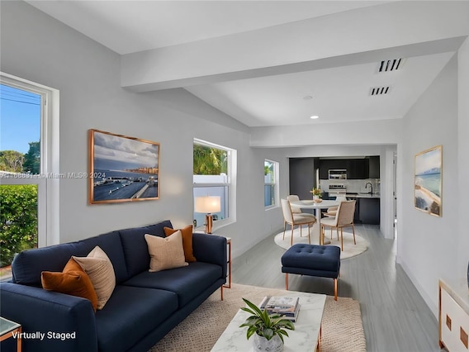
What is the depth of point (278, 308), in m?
2.037
